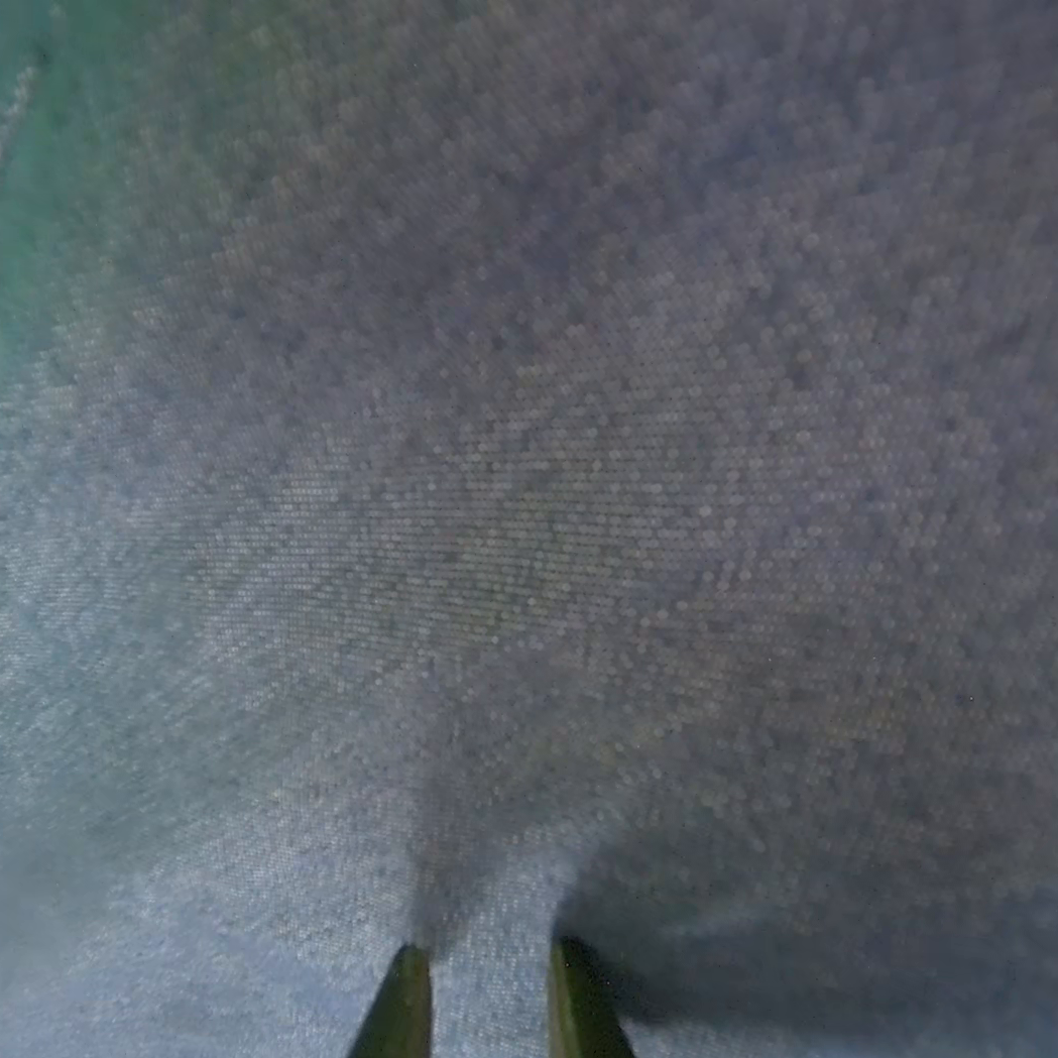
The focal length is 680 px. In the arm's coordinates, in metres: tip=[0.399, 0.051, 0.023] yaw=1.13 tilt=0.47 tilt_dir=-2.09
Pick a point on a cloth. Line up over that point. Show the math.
Cloth: at (707, 485)
Where the gripper would land: (492, 960)
Error right in the picture ≈ 0.021 m
Error up in the picture ≈ 0.068 m
Picture right, in the arm's axes = (cos(yaw), sin(yaw)) = (cos(1.13), sin(1.13)) = (0.427, 0.904)
Picture up, in the arm's axes = (-sin(yaw), cos(yaw)) = (-0.904, 0.427)
Move = error right × picture right + error up × picture up = 0.021 × (0.427, 0.904) + 0.068 × (-0.904, 0.427) = (-0.053, 0.048) m
New position = tip + move = (0.399, 0.051) + (-0.053, 0.048) = (0.346, 0.099) m
Length of the move = √((-0.053)² + 0.048²) = 0.072 m
Lined up before the move (within 0.02 m)? 0.072 ≥ 0.02, so no
